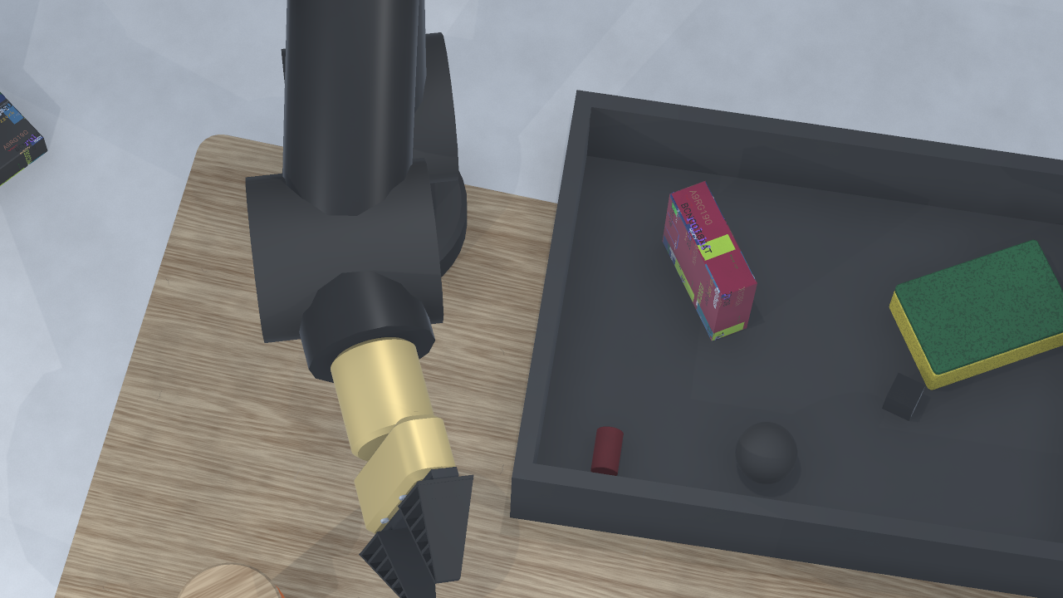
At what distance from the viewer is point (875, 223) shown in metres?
1.85

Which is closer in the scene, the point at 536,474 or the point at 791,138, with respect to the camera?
the point at 536,474

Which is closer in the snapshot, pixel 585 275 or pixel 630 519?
pixel 630 519

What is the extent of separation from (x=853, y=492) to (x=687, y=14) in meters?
0.40

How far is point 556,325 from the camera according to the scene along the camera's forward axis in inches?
69.21

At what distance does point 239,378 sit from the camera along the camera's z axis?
70.29 inches

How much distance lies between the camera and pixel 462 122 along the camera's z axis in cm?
187.9

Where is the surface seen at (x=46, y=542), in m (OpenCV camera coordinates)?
(-0.331, 0.166, 1.730)

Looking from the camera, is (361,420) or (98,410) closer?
(361,420)

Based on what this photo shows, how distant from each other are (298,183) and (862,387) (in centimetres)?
49.9

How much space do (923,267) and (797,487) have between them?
7.80 inches

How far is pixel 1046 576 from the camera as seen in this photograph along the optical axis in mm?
1691

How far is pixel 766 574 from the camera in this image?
1732mm

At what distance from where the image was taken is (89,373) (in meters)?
1.78

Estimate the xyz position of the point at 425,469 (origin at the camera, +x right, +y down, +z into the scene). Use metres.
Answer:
(-0.059, 0.096, 1.419)

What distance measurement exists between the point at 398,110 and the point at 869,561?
484 mm

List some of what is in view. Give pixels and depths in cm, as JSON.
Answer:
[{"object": "sponge", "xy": [980, 314], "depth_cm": 178.0}, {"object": "box", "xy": [708, 261], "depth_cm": 174.7}]

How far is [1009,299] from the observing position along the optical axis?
5.860 ft
